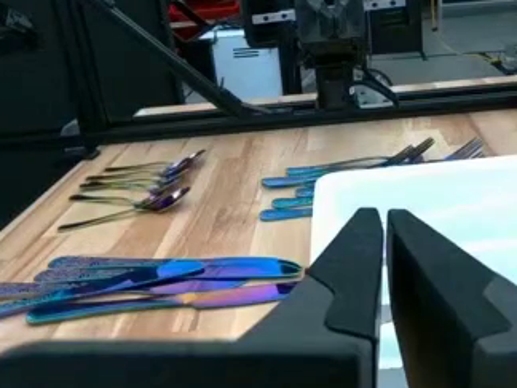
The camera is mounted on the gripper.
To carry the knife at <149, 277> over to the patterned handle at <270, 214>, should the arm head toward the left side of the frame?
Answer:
No
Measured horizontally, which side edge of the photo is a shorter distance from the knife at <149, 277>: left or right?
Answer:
Left
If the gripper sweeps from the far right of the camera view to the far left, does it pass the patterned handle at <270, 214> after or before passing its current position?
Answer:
After
